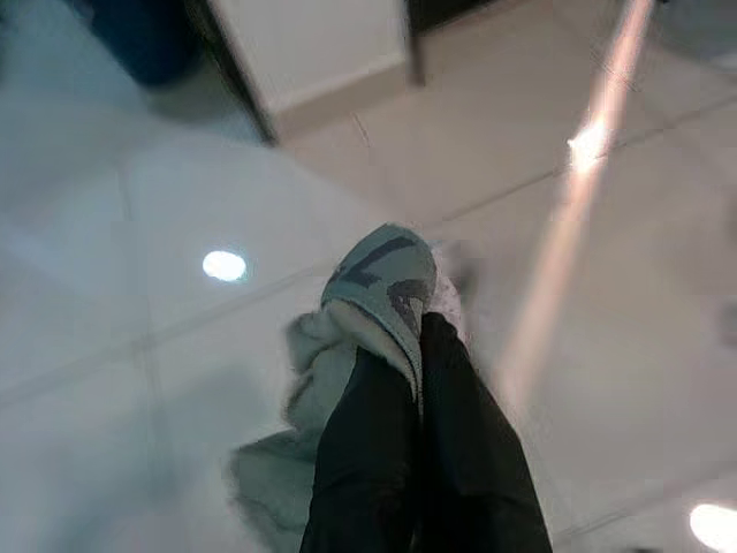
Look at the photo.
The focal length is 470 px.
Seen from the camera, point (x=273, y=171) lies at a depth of 983 mm.
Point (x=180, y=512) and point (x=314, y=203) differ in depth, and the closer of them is point (x=180, y=512).
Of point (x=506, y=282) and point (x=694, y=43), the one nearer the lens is point (x=506, y=282).
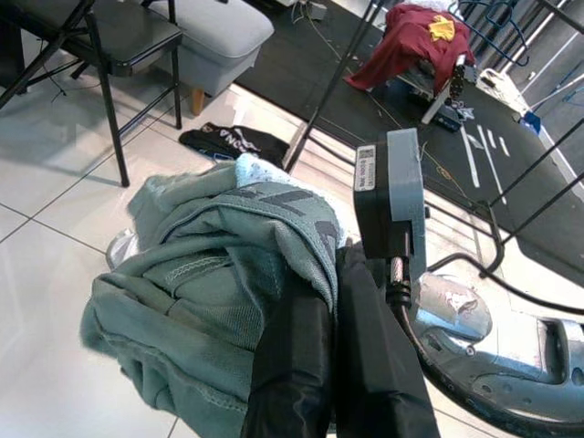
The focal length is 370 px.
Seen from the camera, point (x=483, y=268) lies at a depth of 1728 mm.
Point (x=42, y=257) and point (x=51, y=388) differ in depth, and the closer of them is point (x=51, y=388).
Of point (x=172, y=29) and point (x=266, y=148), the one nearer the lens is point (x=172, y=29).
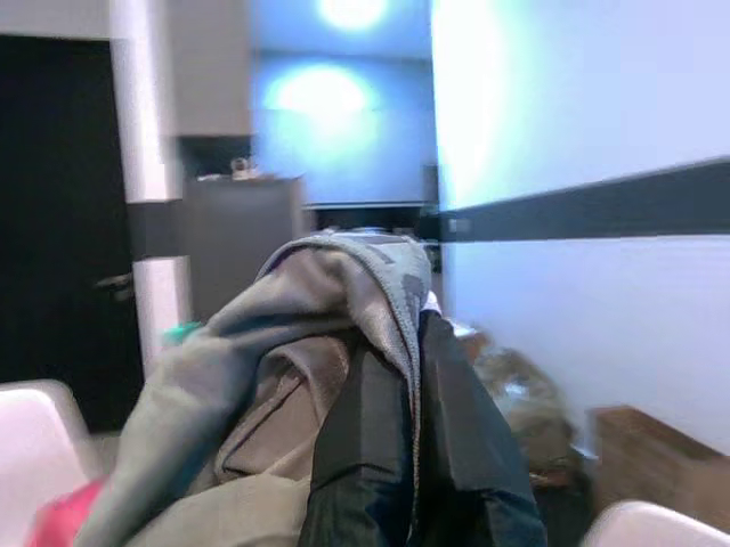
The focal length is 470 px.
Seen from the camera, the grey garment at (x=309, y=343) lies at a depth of 113 mm.
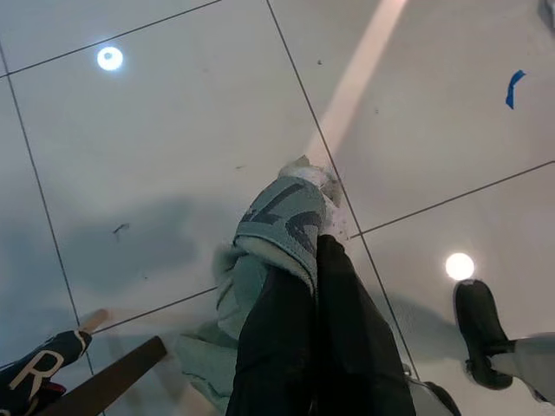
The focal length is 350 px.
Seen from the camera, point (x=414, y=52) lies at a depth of 723 mm.
